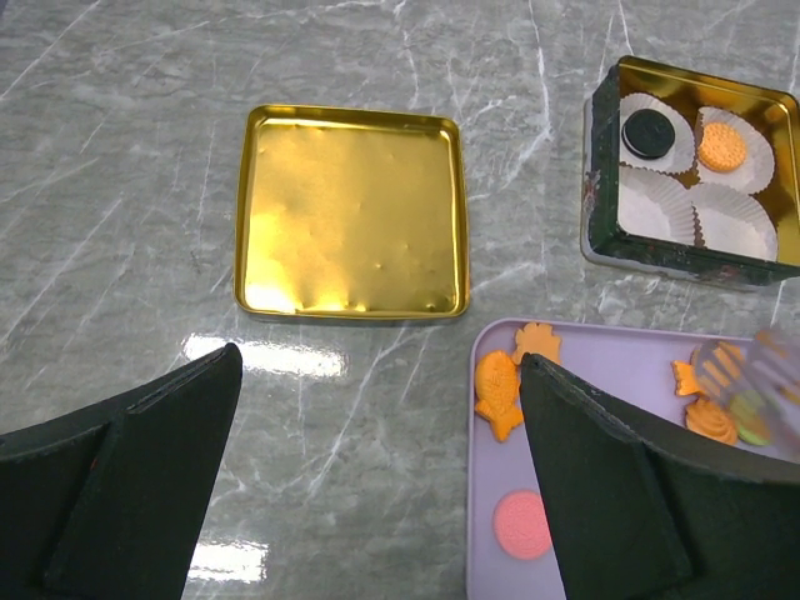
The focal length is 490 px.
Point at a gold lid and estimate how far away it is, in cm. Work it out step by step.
Position in the image: (350, 211)
Edge pixels: (237, 209), (467, 216)
Size in the image = sqrt((467 - 237)^2 + (216 - 209)^2) = 230 px
True size: about 18.1 cm
Depth = focal length * true size / size in the image = 490 * 18.1 / 230 = 38.6 cm
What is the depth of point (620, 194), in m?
0.424
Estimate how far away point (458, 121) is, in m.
0.431
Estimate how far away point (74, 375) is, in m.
0.332
